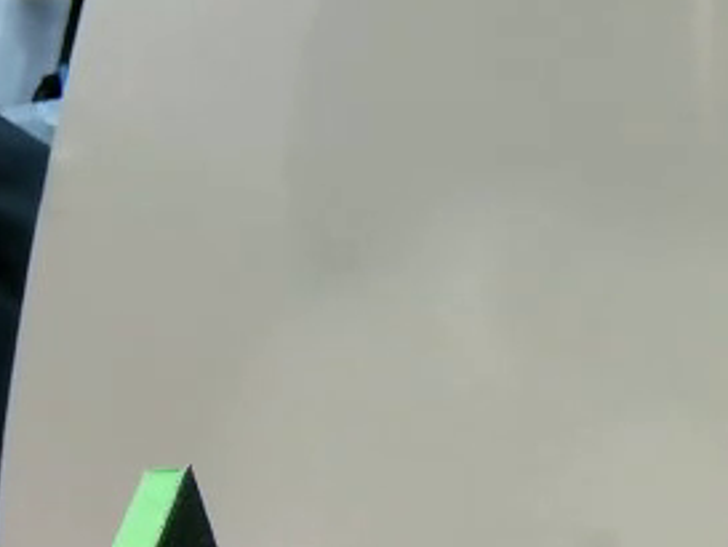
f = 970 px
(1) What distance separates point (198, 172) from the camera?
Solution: about 19.3in
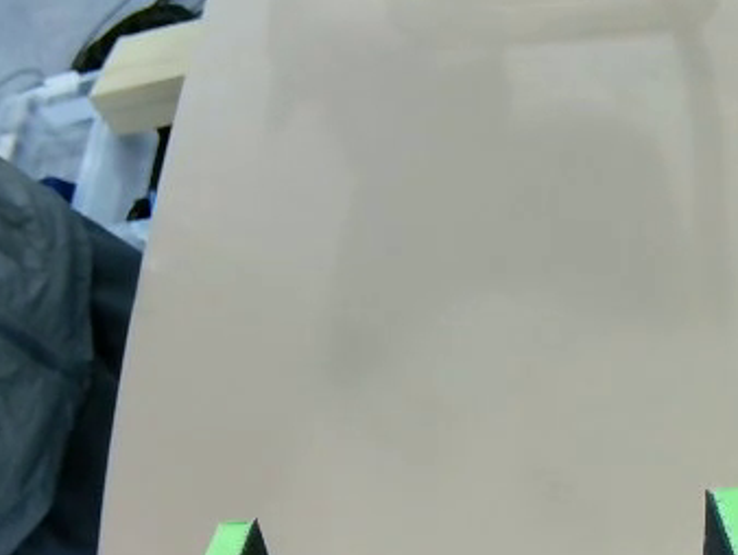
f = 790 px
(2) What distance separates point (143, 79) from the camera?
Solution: about 63.1in
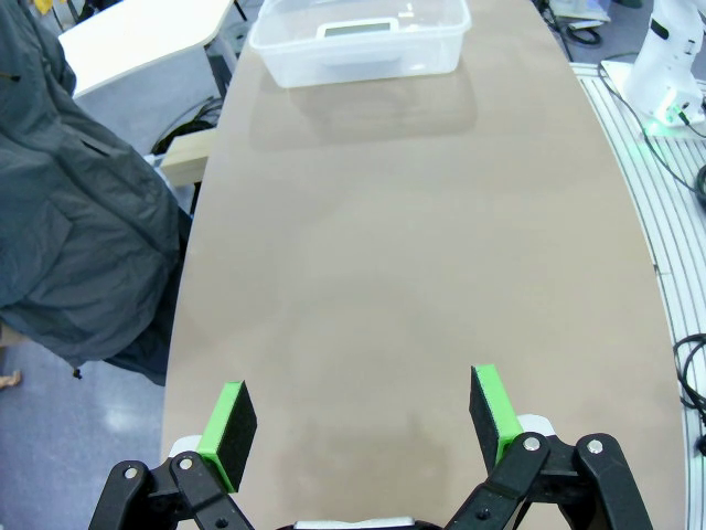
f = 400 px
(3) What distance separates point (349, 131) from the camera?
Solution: about 21.4in
